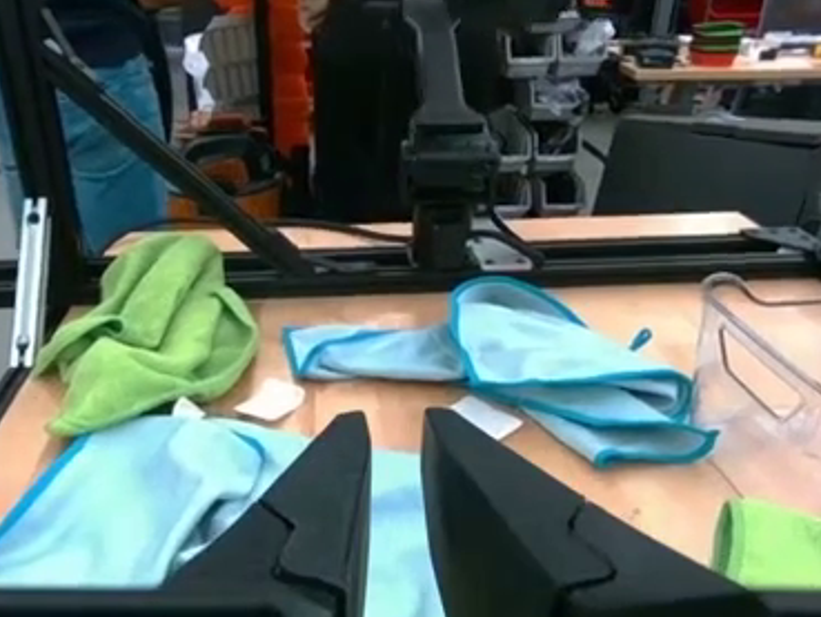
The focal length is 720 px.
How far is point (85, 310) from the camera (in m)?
0.668
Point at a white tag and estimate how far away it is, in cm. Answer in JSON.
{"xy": [508, 422], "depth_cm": 50.0}
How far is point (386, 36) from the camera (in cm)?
110.5
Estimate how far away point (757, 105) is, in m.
2.340
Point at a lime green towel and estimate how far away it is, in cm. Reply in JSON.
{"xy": [163, 346], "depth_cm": 56.1}
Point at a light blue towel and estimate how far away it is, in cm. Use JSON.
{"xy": [512, 346], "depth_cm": 52.2}
